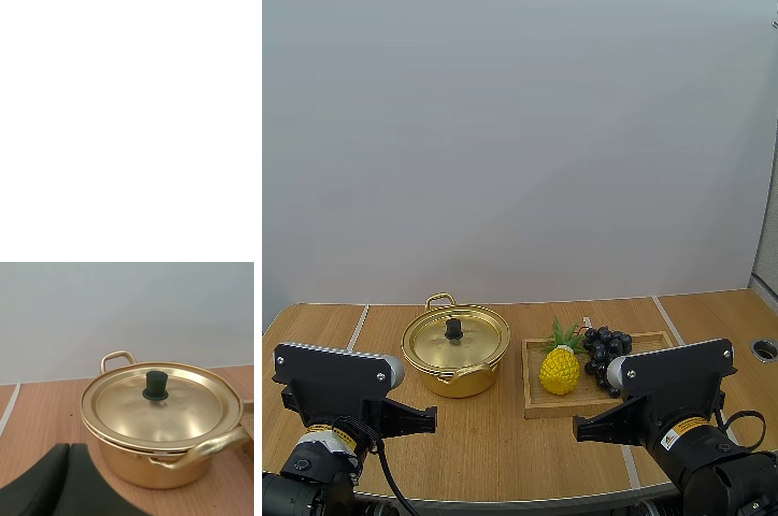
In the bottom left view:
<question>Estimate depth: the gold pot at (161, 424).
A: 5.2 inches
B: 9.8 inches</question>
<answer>B</answer>
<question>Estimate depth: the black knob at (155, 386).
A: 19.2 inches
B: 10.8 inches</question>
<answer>B</answer>
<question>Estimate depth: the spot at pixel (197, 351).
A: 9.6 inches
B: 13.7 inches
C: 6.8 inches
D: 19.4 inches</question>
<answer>D</answer>
